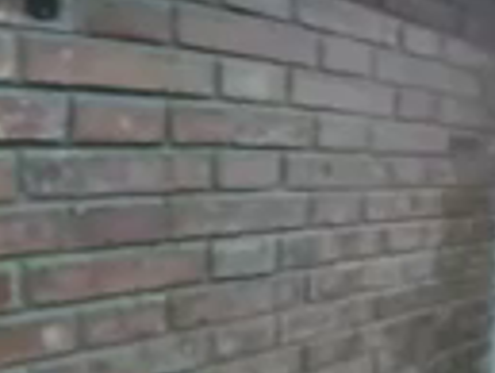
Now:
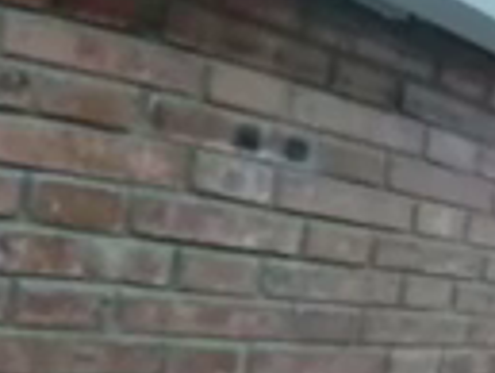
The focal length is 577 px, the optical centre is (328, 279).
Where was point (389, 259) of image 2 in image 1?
[191, 133]
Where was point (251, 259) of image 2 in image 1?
[1, 153]
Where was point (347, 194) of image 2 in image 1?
[121, 55]
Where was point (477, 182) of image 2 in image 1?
[296, 31]
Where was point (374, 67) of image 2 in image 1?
out of view
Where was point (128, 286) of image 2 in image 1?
out of view
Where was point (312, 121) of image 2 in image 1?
out of view
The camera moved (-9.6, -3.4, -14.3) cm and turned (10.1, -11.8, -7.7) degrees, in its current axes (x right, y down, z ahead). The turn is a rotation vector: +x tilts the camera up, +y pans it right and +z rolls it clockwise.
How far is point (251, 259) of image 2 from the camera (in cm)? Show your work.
In image 1: (1, 153)
Lens distortion: too large to triangulate
Depth by eye ≈ 73.8 cm
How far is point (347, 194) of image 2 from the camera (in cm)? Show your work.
In image 1: (121, 55)
Lens distortion: too large to triangulate
Depth by eye ≈ 80.2 cm
